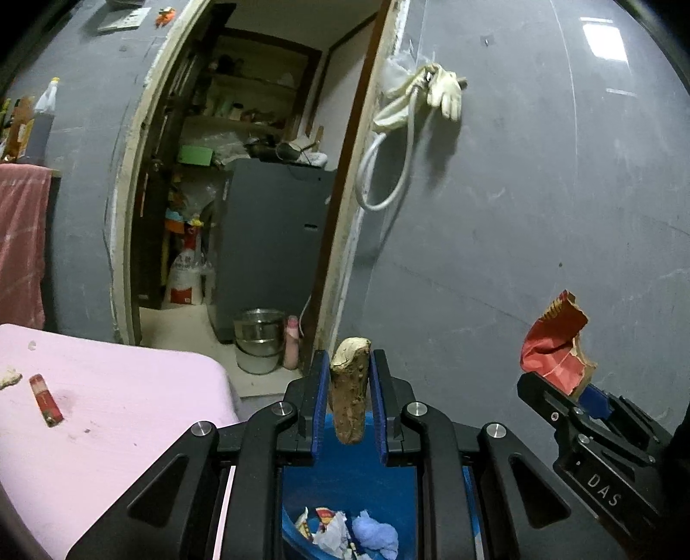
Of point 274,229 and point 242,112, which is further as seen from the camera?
point 242,112

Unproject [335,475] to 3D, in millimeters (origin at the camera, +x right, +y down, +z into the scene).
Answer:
(-19, 315, 370)

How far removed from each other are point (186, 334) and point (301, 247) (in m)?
0.73

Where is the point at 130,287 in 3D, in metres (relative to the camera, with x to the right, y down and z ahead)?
(-0.668, -0.008, 0.619)

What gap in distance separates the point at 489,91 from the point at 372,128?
375mm

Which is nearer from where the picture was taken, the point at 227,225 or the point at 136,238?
the point at 136,238

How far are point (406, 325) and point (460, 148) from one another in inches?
21.70

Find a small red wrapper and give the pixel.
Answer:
(45, 399)

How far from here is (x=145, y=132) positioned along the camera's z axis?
0.47 metres

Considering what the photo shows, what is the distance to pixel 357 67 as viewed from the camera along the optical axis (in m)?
1.15

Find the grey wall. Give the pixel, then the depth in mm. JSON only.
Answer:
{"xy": [517, 215], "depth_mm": 488}

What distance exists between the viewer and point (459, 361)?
0.62m

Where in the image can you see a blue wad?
(372, 534)

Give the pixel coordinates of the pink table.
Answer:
(129, 413)

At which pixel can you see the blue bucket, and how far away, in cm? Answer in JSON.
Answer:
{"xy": [345, 478], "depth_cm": 37.7}

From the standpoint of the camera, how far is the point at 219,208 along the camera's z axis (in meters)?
1.12

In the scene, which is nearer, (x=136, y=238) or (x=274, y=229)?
(x=136, y=238)

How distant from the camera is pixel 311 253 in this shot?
1241 mm

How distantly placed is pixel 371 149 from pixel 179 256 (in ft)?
4.30

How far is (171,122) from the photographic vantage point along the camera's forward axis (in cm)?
100.1

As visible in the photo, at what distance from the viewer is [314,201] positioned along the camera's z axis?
1165 millimetres

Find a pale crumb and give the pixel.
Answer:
(8, 376)

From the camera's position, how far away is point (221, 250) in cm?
100.9
